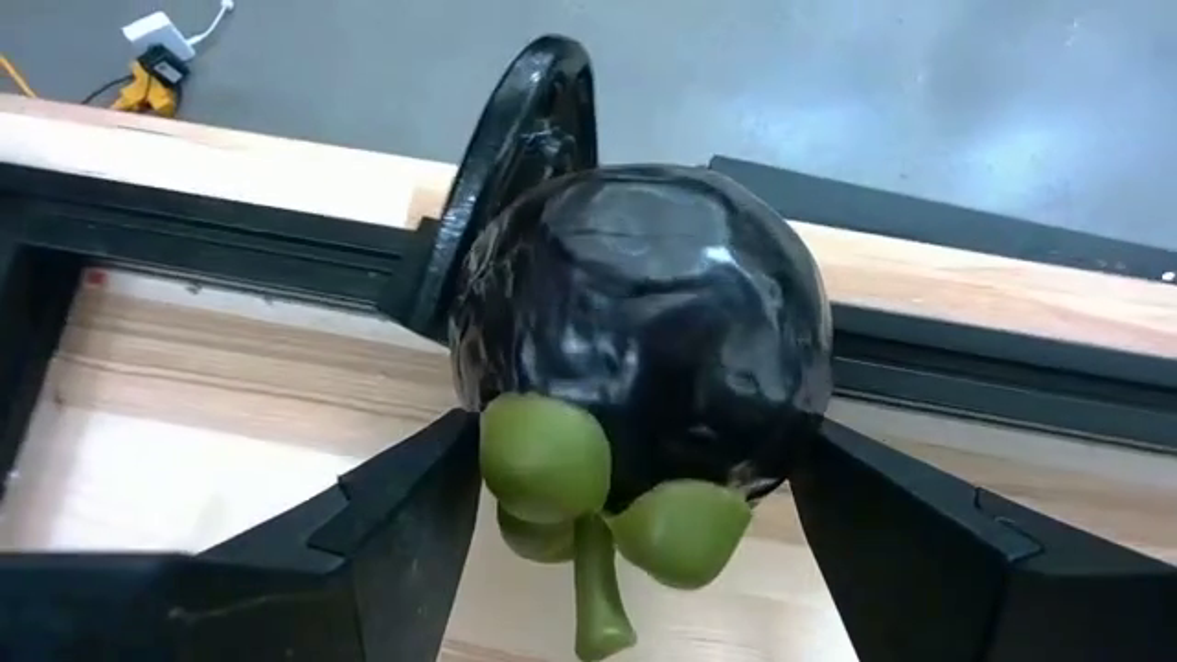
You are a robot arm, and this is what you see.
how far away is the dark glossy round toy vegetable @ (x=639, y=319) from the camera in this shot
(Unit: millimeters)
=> 84 millimeters
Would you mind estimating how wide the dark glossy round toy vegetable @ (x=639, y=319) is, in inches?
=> 2.4 inches
